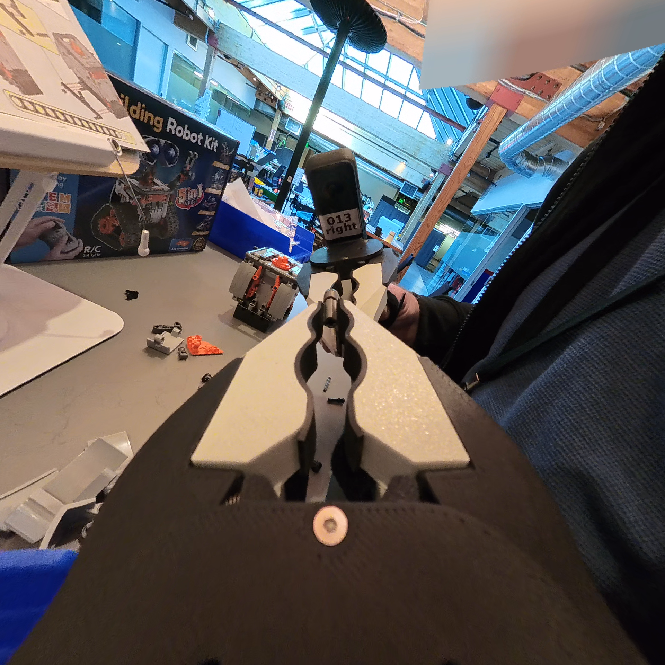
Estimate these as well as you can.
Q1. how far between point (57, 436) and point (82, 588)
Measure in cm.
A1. In the real scene, point (57, 436) and point (82, 588) are separated by 23 centimetres, point to point.

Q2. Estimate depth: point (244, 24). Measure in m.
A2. Point (244, 24) appears at a camera distance of 4.99 metres.

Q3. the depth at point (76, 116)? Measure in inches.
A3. From where the picture was taken, point (76, 116) is about 9 inches away.

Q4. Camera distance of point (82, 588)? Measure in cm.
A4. Along the camera's viewing axis, point (82, 588) is 5 centimetres out.

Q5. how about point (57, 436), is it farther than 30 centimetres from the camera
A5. no

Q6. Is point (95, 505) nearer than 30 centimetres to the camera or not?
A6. yes

